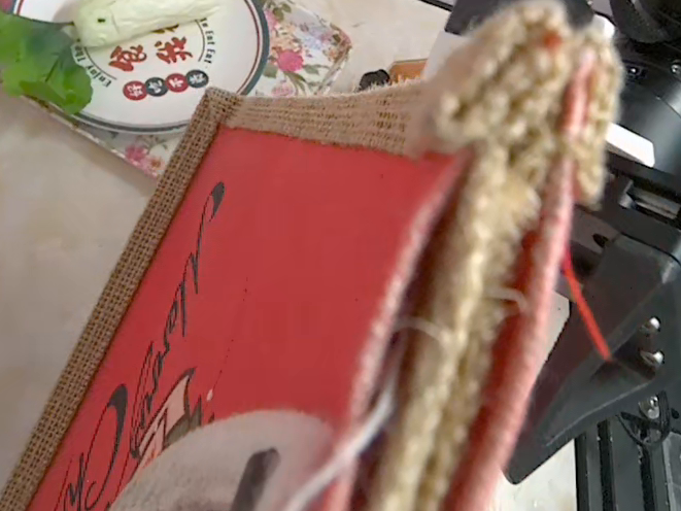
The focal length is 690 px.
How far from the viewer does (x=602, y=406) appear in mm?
263

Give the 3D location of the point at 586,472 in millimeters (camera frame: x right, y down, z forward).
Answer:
(162, 127, 496)

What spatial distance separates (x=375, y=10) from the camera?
64.3 cm

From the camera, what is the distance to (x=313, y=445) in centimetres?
7.3

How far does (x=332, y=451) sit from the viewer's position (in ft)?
0.232

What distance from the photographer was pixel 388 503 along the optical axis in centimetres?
6.8

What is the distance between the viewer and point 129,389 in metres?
0.171

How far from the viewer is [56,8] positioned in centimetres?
52.3

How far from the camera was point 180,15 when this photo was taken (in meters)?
0.527

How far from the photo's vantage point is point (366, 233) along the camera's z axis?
0.279ft
